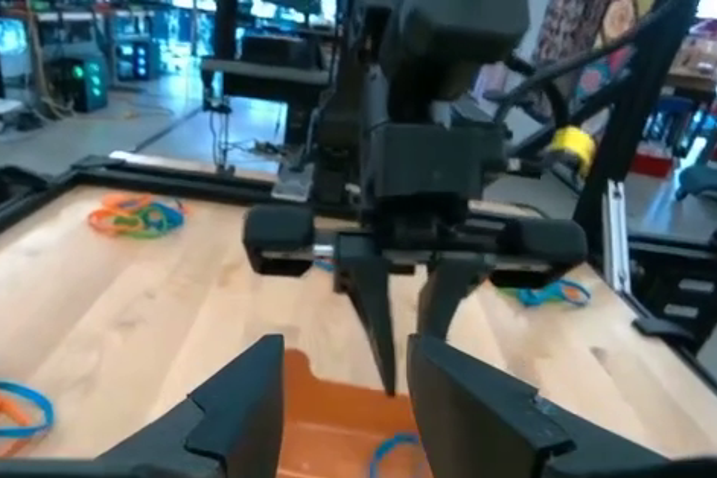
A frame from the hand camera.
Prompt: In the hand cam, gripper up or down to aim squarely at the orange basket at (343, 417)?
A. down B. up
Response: A

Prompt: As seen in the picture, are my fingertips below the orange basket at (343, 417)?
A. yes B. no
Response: B

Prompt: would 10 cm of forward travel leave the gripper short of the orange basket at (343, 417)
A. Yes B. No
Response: A

